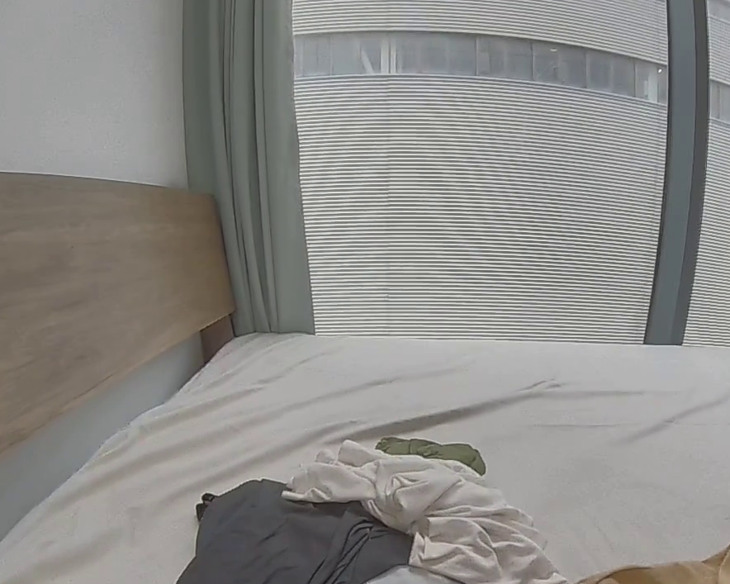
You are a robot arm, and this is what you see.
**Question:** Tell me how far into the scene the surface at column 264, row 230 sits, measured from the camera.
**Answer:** 1385 millimetres

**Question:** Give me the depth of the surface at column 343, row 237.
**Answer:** 1540 millimetres

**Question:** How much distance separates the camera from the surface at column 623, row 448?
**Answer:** 637 millimetres

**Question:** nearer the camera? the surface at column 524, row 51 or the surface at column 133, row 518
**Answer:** The surface at column 133, row 518

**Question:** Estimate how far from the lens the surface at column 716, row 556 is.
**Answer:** 328 millimetres

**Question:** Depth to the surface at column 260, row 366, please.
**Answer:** 1110 millimetres

